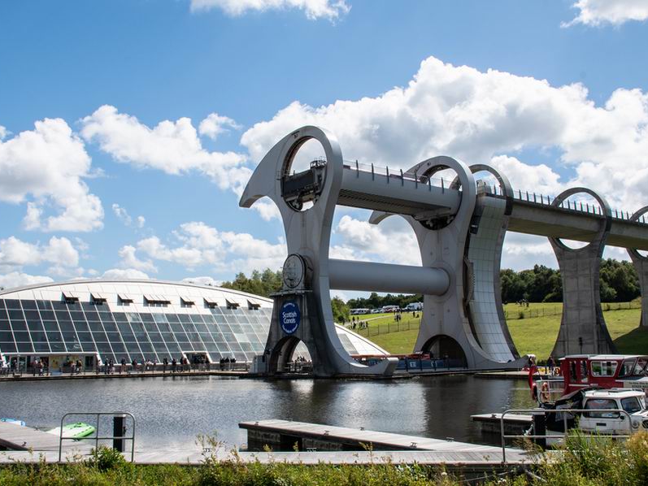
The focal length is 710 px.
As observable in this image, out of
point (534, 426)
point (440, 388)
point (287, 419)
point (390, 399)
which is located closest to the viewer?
point (534, 426)

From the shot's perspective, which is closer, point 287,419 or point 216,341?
point 287,419

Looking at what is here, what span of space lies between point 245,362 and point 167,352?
21.3 ft

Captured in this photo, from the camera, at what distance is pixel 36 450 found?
15.6m

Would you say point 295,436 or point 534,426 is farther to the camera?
point 295,436

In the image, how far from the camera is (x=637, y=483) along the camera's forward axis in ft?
32.8

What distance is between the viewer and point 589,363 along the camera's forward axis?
81.1 feet

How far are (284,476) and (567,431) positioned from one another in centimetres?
765

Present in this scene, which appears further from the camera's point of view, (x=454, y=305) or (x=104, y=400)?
(x=454, y=305)

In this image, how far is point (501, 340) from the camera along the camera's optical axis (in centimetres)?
5737

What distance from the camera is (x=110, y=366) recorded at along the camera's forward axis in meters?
51.2

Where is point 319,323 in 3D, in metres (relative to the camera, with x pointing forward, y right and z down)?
(48.35, -0.34, 5.52)

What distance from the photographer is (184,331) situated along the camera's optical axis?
6137cm

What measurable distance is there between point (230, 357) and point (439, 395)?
3048 centimetres

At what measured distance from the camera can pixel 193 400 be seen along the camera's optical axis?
104 ft

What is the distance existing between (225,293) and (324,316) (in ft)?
77.1

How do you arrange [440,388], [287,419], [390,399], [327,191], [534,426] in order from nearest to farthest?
[534,426] → [287,419] → [390,399] → [440,388] → [327,191]

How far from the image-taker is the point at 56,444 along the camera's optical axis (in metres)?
16.7

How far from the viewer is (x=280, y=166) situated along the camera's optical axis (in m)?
52.4

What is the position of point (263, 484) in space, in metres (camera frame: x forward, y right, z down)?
(10.65, -0.92, 3.64)

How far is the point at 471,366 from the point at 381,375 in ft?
43.9

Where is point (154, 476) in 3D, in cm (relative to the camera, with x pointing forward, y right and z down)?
(1185, -286, 393)

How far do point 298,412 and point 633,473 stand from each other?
55.6 ft
